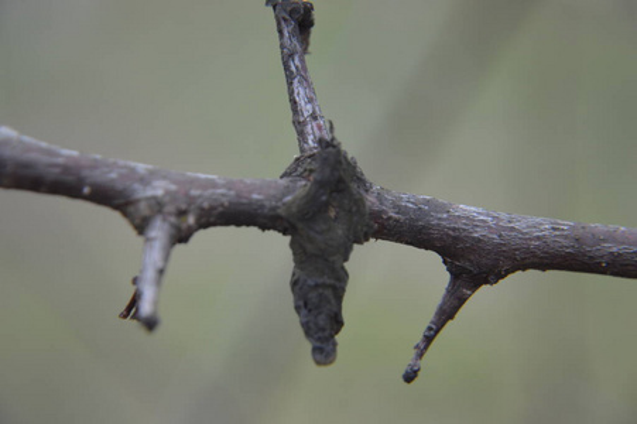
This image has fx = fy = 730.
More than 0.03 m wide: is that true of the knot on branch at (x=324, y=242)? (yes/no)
no

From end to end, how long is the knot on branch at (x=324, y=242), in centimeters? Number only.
3.4

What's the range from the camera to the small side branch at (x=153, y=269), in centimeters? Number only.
9.8

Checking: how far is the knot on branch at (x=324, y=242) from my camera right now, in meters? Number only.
0.115

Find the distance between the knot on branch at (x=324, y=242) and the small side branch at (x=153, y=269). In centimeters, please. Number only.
2.9

